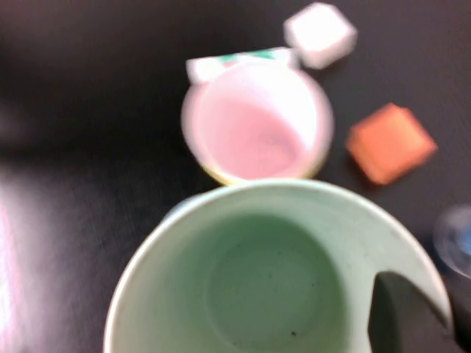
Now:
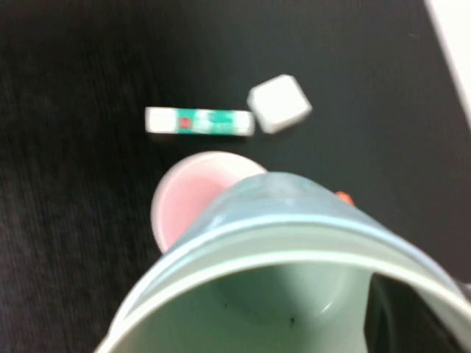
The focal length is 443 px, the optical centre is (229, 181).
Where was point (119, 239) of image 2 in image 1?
[175, 187]
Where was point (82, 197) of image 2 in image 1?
[138, 152]
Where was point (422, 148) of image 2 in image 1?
out of view
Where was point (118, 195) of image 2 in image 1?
[171, 147]
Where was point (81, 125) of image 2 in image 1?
[133, 89]
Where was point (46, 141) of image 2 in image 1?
[104, 107]
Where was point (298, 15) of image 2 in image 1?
out of view
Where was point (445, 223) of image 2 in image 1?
out of view
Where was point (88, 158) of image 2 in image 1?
[142, 117]
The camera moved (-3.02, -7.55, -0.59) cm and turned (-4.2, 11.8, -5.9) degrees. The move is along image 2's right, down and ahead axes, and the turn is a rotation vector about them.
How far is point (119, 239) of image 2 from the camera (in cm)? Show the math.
Same point in image 1: (175, 187)
Lens distortion: small
Corrected for the turn = (175, 187) rotated by (4.2, -11.8, 5.9) degrees = (80, 143)
Shift in y = 143 − 239 = -96 px
Pixels from centre = 143 − 181 = -38 px
Depth = (focal length × move down − pixels from centre × move ahead) / shift = (443 × (-7.55) − (-38) × (-0.59)) / (-96) = (-3344.65 − 22.42) / (-96) = -3367.07 / (-96) = 35.1 cm
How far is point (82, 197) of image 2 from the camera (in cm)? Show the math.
Same point in image 1: (138, 152)
Lens distortion: small
Corrected for the turn = (138, 152) rotated by (4.2, -11.8, 5.9) degrees = (42, 101)
Shift in y = 101 − 197 = -96 px
Pixels from centre = 101 − 181 = -80 px
Depth = (focal length × move down − pixels from centre × move ahead) / shift = (443 × (-7.55) − (-80) × (-0.59)) / (-96) = (-3344.65 − 47.2) / (-96) = -3391.85 / (-96) = 35.3 cm
